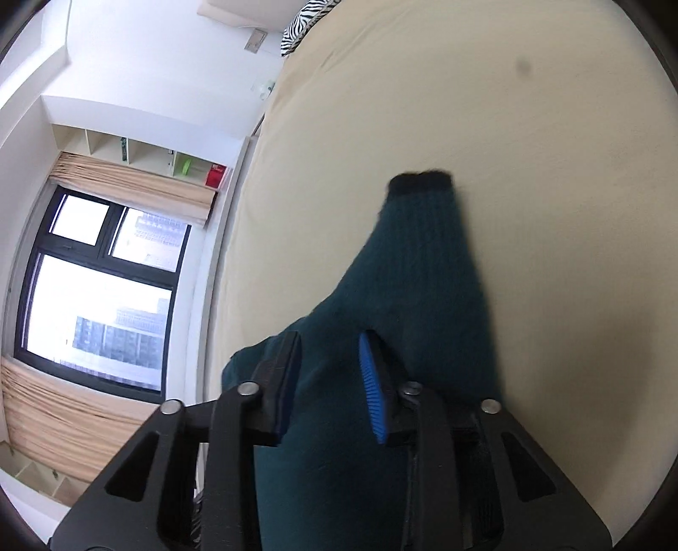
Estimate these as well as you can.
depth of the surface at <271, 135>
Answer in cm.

54.4 cm

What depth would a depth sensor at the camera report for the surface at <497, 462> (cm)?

4.6 cm

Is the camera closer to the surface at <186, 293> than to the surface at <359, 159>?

no

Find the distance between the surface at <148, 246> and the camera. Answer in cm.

212.0 cm

